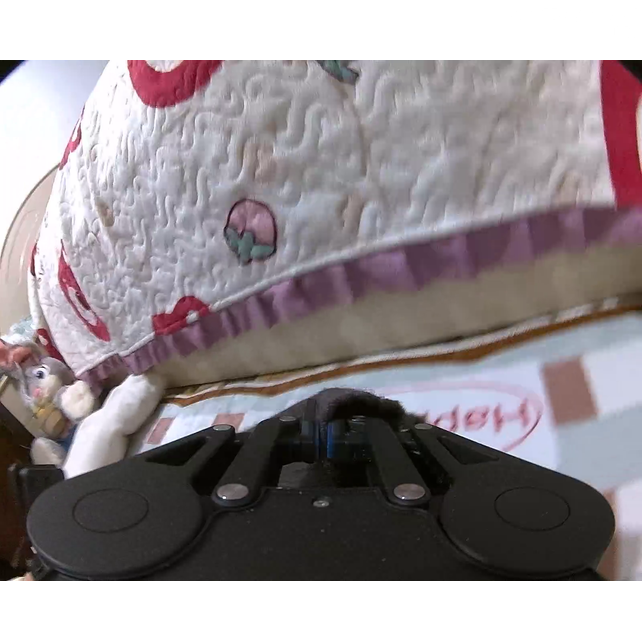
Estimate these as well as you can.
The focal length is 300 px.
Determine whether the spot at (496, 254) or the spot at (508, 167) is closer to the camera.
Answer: That would be the spot at (508, 167).
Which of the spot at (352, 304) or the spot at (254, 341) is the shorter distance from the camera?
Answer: I'd say the spot at (352, 304).
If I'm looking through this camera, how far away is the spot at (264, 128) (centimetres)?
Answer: Roughly 20.9 cm.
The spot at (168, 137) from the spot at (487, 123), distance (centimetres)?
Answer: 29.5 cm or so.
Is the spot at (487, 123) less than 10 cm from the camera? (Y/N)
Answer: N
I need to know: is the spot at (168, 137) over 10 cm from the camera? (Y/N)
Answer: Y
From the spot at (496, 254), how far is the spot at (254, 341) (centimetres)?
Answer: It's about 31.9 cm.
